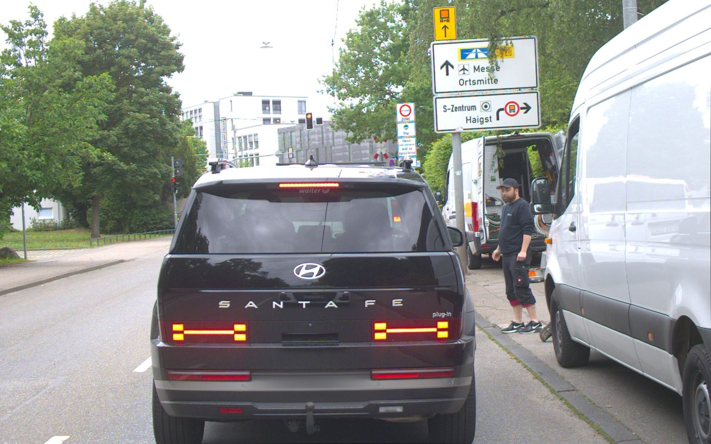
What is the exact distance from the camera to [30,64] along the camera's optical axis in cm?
3666

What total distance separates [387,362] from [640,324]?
6.69 feet

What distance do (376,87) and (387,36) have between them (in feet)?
12.7

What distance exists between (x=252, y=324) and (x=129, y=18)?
55937mm

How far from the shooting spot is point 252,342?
668 cm

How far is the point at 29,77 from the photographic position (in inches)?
1491

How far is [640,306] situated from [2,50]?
94.8 ft

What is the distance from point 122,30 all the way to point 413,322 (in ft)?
182

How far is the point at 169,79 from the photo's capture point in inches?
2435

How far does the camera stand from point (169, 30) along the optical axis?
61.7m

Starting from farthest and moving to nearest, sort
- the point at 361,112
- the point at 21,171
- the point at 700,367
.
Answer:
the point at 361,112
the point at 21,171
the point at 700,367

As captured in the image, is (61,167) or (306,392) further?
(61,167)

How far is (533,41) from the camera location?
23.8m

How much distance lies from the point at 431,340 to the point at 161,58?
55141mm

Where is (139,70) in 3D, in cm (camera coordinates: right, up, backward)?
(-1007, 687, -5981)

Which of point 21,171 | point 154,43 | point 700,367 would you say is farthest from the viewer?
point 154,43

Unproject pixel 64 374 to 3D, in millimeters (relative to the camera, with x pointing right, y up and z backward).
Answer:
(-2553, -1389, -11244)

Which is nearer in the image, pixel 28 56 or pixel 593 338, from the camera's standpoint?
pixel 593 338

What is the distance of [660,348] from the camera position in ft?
24.3

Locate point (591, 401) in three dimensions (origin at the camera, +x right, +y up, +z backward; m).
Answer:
(1.75, -1.34, -9.31)

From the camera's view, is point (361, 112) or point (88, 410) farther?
point (361, 112)

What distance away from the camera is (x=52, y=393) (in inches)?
394

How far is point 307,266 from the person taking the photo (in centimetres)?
669
